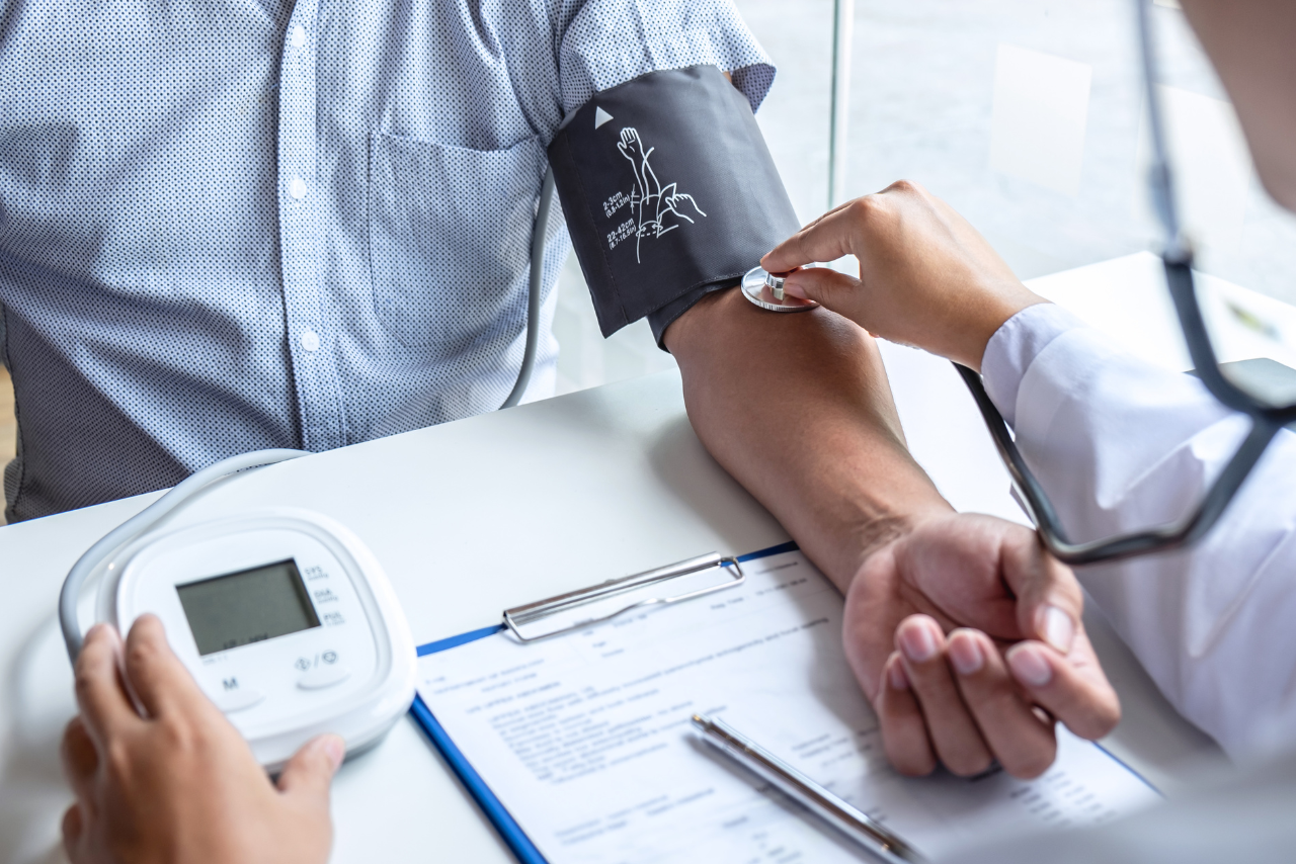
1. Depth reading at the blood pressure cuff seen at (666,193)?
85.6 centimetres
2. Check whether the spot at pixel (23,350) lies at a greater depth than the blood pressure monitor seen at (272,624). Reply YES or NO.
YES
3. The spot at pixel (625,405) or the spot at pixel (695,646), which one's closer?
The spot at pixel (695,646)
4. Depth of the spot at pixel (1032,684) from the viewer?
58.4 centimetres
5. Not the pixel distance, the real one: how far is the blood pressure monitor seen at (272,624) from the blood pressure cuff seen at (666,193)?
34.0 centimetres
